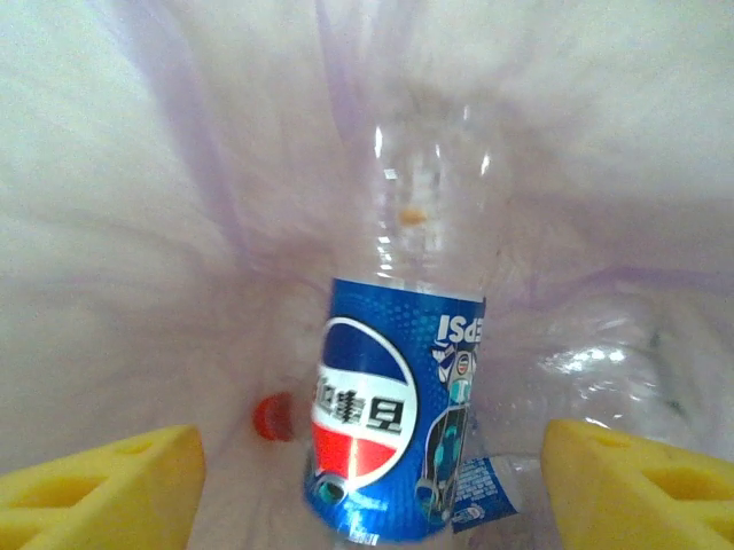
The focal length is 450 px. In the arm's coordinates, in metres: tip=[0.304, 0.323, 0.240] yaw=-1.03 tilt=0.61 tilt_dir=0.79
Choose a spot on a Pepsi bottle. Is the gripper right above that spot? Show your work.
Pepsi bottle: pixel (396, 413)
Where the gripper would land: (397, 413)
Error right in the image ≈ 0.000 m
Error up in the image ≈ 0.000 m
Image right, in the arm's axes = (cos(yaw), sin(yaw)) = (cos(-1.03), sin(-1.03)) = (0.515, -0.857)
Image up, in the arm's axes = (-sin(yaw), cos(yaw)) = (0.857, 0.515)
Move = error right * image right + error up * image up = 0.000 * (0.515, -0.857) + 0.000 * (0.857, 0.515) = (0.000, 0.000) m
Target = tip + move = (0.304, 0.323) + (0.000, 0.000) = (0.304, 0.323) m
Length of the move = sqrt(0.000^2 + 0.000^2) = 0.000 m
Lined up (within 0.02 m)? 0.000 < 0.02, so yes
